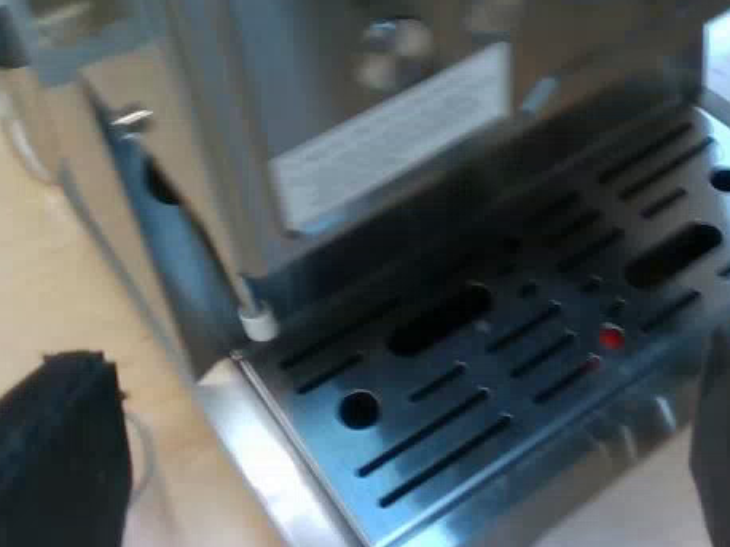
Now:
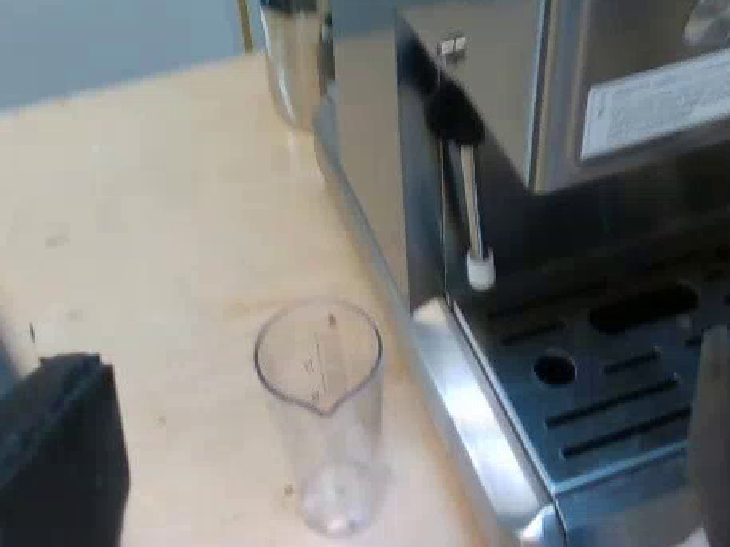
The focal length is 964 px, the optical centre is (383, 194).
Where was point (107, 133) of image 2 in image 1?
out of view
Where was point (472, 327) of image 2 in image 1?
[265, 381]
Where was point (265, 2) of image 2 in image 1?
out of view
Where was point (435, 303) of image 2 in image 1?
[221, 364]
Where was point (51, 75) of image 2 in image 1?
out of view
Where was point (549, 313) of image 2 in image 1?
[344, 348]
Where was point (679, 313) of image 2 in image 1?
[476, 319]
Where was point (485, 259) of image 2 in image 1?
[261, 312]
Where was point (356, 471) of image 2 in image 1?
out of view
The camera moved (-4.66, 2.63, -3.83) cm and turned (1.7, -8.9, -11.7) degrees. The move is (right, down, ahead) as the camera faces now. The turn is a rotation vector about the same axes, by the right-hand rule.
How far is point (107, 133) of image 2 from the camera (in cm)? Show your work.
In image 1: out of view, so can't triangulate
Estimated depth ≈ 67.4 cm
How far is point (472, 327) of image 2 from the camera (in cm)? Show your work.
In image 1: (265, 381)
Lens distortion: small
Without the rotation = (265, 381) rotated by (-1.7, 8.9, 11.7) degrees = (376, 396)
Parallax in x = 376 - 472 = -96 px
Pixels from centre = 376 - 383 = -7 px
Depth = (focal length * move right - pixels from centre * move ahead) / parallax = (964 * (-4.66) - (-7) * (-3.83)) / (-96) = (-4492.24 - 26.81) / (-96) = -4519.05 / (-96) = 47.1 cm
